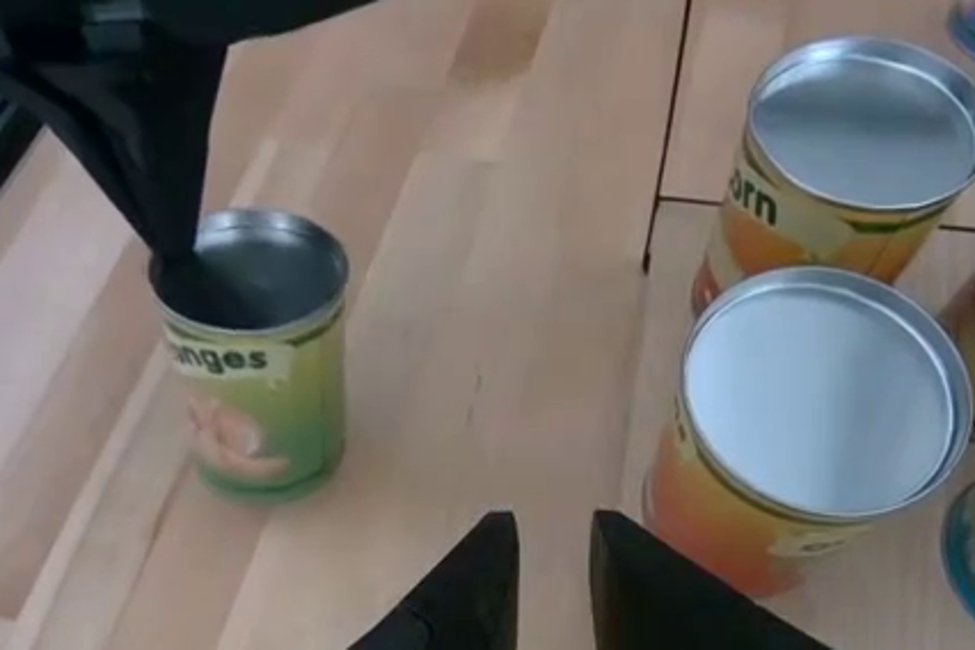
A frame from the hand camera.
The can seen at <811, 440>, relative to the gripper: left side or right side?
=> Right
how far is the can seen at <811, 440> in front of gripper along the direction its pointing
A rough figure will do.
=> 3 inches
